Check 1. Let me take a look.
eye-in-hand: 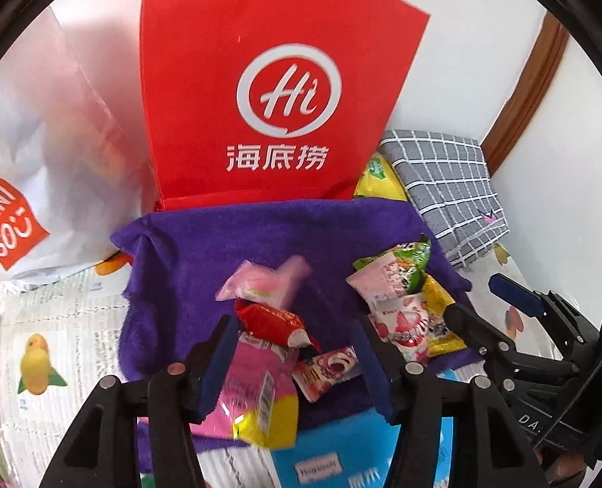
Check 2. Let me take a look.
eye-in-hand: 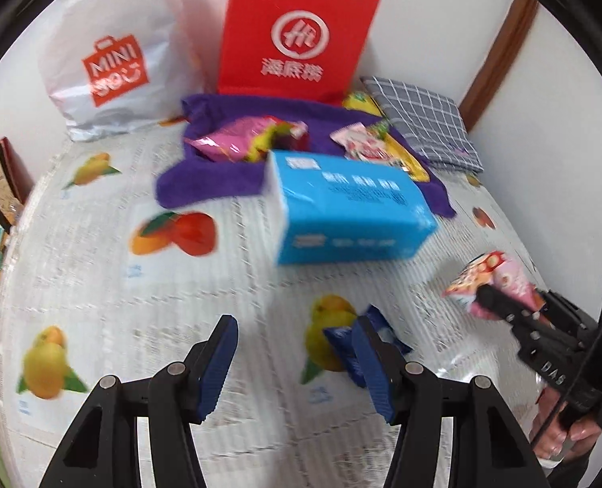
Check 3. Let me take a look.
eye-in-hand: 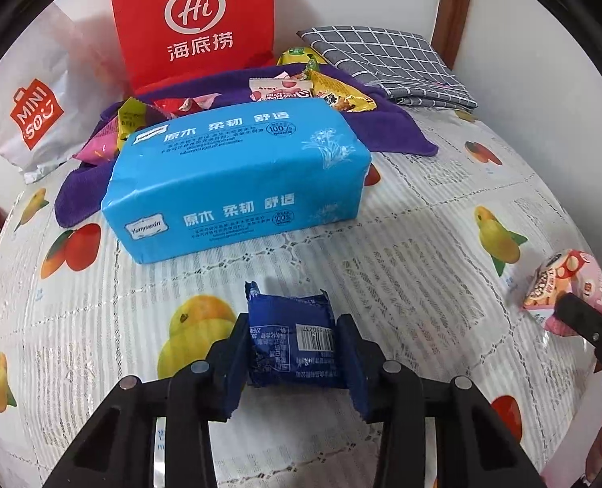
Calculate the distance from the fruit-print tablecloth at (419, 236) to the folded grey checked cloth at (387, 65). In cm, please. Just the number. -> 38.4
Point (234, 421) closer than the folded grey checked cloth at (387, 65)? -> Yes
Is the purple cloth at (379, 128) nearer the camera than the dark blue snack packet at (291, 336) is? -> No
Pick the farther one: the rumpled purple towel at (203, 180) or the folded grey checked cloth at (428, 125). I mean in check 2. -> folded grey checked cloth
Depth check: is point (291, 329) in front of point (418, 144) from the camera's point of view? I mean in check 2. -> Yes
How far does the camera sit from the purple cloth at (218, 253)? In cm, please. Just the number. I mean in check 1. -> 24.1
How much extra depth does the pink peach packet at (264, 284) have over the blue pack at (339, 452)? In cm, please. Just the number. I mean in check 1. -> 9.7
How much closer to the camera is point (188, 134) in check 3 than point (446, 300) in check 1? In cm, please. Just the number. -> 7.9
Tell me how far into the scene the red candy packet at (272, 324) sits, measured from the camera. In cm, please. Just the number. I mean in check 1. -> 16.5
